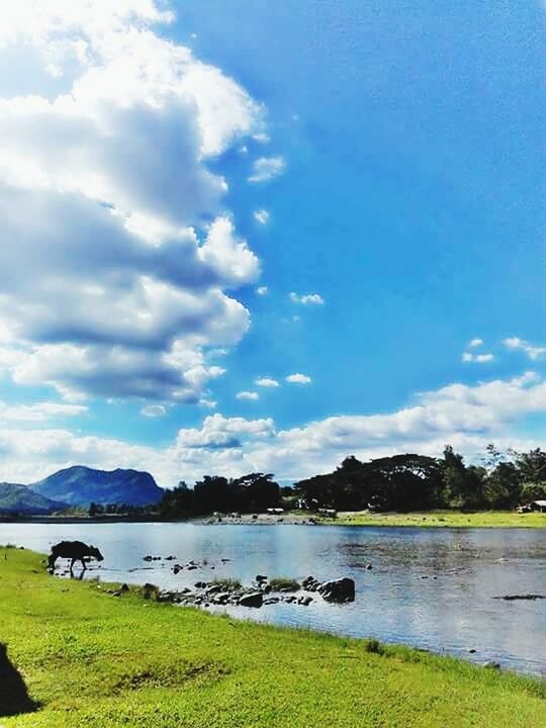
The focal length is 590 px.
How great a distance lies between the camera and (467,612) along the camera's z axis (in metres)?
34.5

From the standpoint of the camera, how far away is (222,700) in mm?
15531

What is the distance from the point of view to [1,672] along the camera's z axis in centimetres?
1662

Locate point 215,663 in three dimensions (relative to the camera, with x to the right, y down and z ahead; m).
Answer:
(-1.84, 9.64, 18.97)

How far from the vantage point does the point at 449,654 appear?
25031 mm

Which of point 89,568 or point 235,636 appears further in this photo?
point 89,568

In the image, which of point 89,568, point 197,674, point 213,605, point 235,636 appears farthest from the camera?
point 89,568

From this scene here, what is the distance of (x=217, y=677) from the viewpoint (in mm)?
17547

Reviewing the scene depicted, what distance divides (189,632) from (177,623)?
6.73 feet

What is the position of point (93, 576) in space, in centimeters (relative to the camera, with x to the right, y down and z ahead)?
(-1503, 1782, 4941)

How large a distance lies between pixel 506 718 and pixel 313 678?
17.8 ft

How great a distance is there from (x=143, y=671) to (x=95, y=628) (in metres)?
6.29

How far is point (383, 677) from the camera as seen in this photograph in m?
18.4

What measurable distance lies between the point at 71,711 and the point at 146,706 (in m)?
1.80

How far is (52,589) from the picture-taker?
111 feet

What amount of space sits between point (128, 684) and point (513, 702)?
35.8ft

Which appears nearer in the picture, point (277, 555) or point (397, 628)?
point (397, 628)

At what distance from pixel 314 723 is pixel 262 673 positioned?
4143 millimetres

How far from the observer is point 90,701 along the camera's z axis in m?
15.2

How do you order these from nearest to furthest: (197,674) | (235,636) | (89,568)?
(197,674)
(235,636)
(89,568)

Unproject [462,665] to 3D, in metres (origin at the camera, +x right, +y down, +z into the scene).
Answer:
(6.84, 10.89, 21.30)

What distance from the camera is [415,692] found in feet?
55.9

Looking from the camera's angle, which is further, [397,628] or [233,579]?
[233,579]
